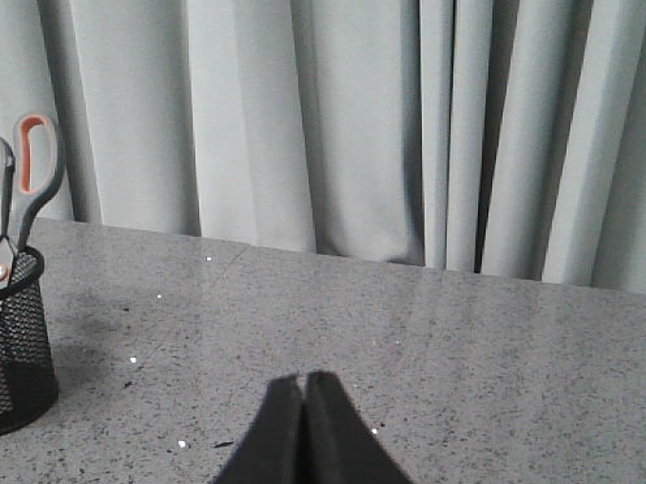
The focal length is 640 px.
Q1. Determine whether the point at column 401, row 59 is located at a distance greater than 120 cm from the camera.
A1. no

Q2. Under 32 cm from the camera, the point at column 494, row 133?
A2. no

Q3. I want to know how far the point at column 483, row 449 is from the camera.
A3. 40.0 cm

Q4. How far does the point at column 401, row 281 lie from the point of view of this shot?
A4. 61.7 cm

